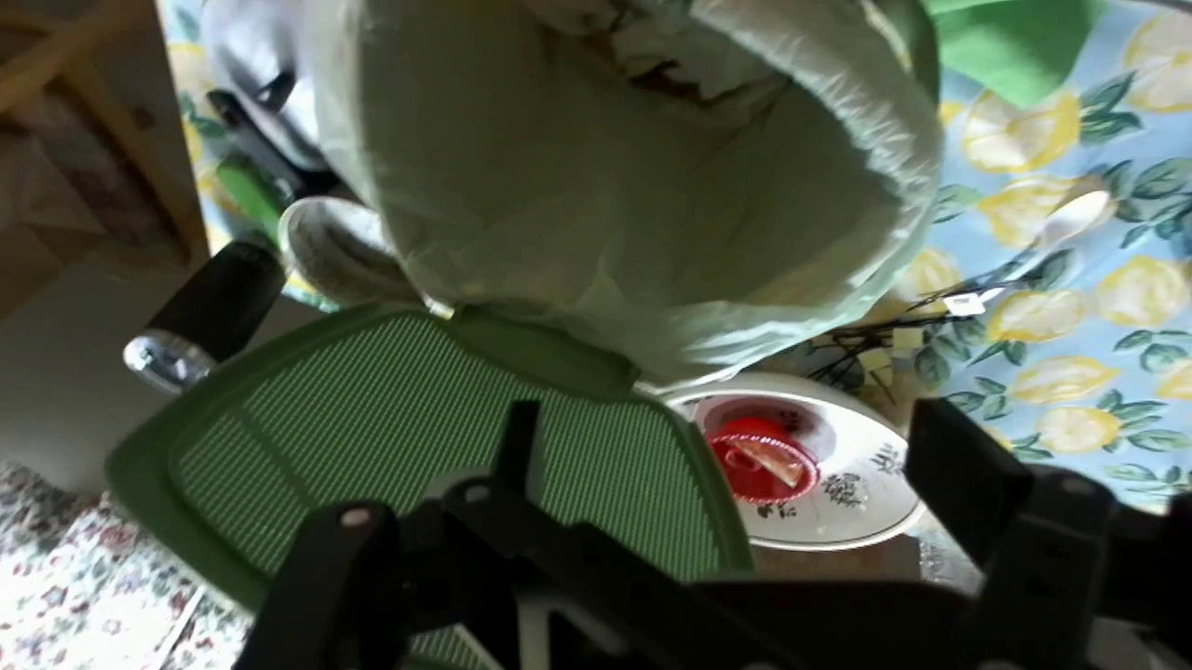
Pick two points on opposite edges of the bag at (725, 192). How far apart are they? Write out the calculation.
Real size ≈ 27.5 cm
Opposite edges: (357, 192), (934, 192)
Size in the image = 934 - 357 = 577 px
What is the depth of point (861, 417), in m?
0.693
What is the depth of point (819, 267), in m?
0.351
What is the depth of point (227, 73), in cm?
58.7
